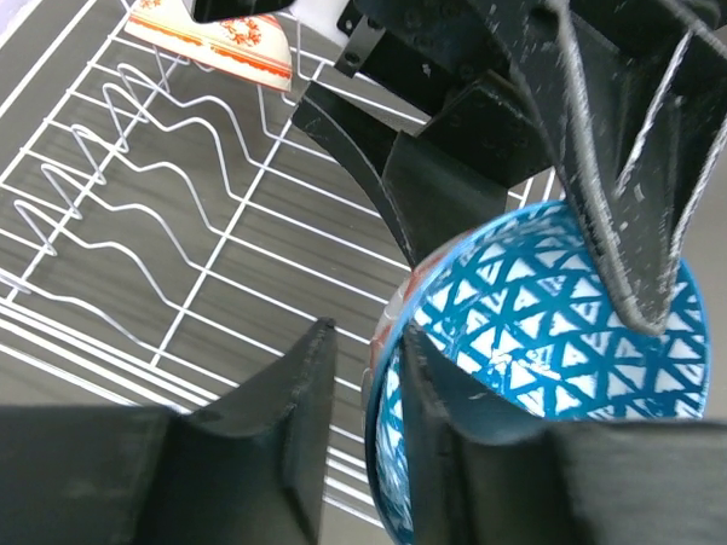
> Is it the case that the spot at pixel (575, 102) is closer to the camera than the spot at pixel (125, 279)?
Yep
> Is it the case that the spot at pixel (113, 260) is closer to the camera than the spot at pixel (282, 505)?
Nope
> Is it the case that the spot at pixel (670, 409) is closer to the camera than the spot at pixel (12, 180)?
Yep
